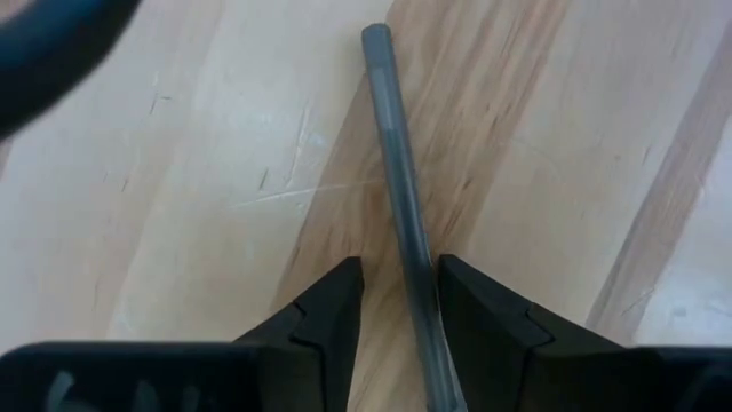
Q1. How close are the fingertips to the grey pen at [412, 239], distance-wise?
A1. 1.8 cm

